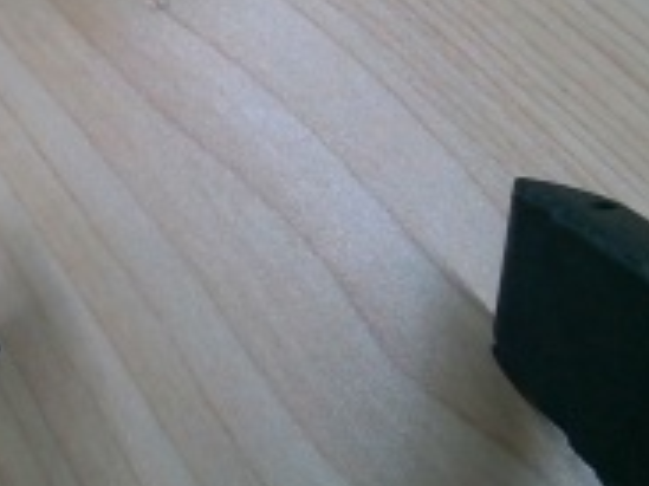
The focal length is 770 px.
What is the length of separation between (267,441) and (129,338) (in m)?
0.022

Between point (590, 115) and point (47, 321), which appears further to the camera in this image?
point (590, 115)

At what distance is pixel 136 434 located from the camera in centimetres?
9.8

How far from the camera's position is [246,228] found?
4.42 inches

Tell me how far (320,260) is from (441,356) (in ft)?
0.066

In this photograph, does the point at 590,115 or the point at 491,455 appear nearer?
the point at 491,455

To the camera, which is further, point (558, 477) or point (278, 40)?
point (278, 40)

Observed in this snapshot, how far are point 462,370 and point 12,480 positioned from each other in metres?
0.060

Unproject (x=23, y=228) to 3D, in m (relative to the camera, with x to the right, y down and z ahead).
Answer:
(-0.043, -0.002, 0.106)

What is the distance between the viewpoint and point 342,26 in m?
0.131

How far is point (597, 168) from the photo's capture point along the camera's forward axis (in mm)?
126

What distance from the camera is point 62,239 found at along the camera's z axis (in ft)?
0.349

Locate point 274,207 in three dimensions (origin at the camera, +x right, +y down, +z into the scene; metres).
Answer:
(-0.008, -0.005, 0.115)

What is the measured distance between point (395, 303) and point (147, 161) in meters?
0.041

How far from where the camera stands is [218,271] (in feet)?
0.357

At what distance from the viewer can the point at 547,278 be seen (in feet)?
0.281

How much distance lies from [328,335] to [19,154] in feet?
0.174

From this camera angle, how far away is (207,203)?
0.370 feet

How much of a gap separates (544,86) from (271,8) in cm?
4.6

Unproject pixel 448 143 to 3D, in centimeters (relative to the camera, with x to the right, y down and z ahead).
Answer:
(1.8, -1.6, 12.4)

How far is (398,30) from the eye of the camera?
0.133 metres
